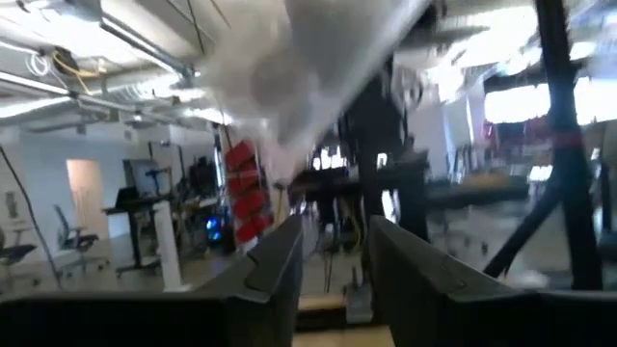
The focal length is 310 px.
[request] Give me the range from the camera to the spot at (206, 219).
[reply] ~4364 mm.
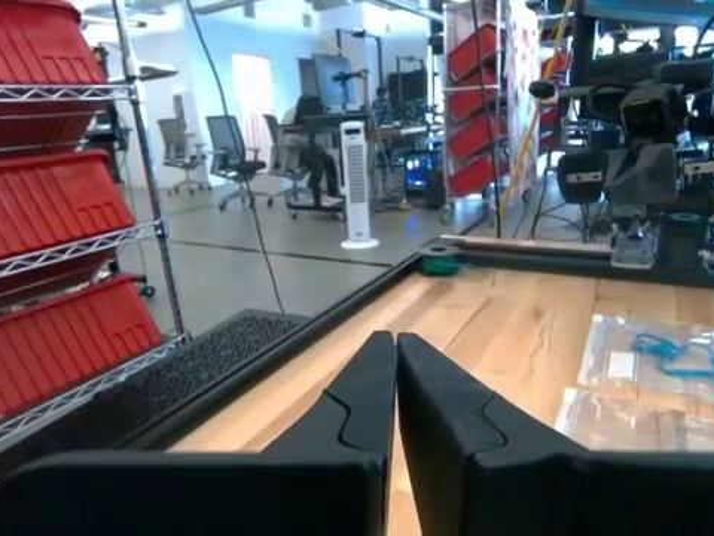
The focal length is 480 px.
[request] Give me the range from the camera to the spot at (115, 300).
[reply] ~1290 mm.
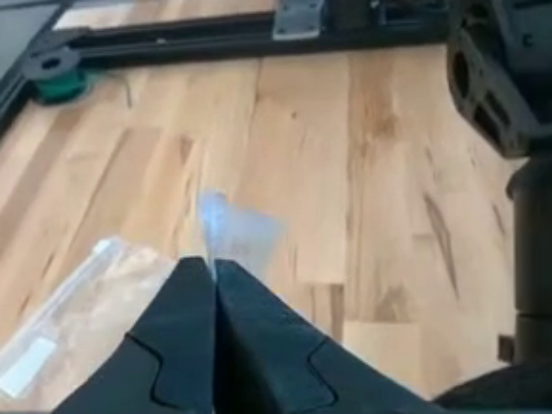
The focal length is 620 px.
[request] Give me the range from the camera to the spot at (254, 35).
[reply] ~692 mm.
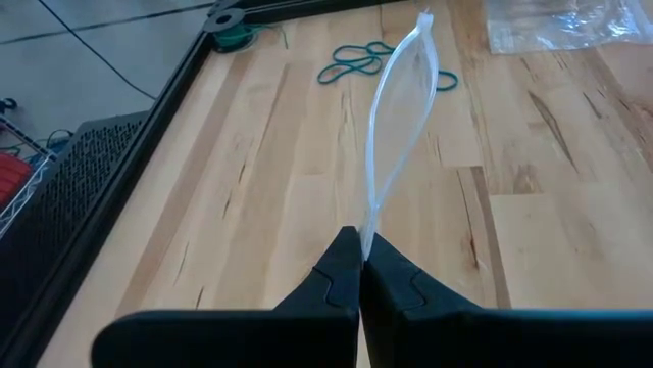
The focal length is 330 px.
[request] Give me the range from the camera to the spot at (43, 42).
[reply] ~2957 mm.
